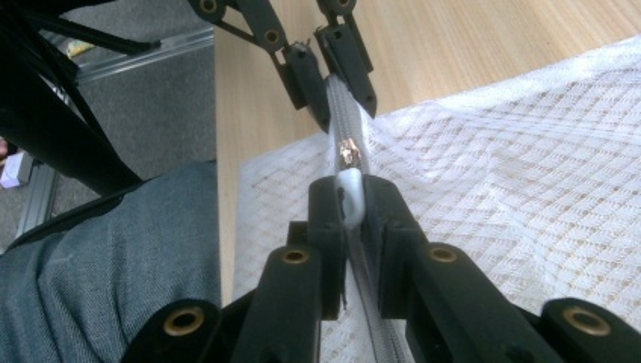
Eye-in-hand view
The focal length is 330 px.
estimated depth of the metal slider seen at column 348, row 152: 10.5 cm
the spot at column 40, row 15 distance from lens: 103.4 cm
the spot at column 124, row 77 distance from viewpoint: 117.7 cm
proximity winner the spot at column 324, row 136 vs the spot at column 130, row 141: the spot at column 324, row 136
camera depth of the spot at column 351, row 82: 12.6 cm
